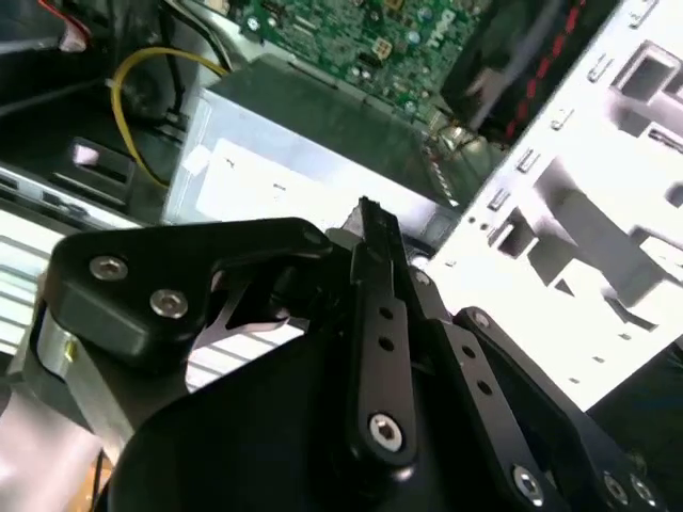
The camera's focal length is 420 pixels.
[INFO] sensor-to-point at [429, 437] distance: 3.1 inches
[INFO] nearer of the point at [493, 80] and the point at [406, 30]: the point at [493, 80]
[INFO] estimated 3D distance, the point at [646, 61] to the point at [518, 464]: 13.1 inches
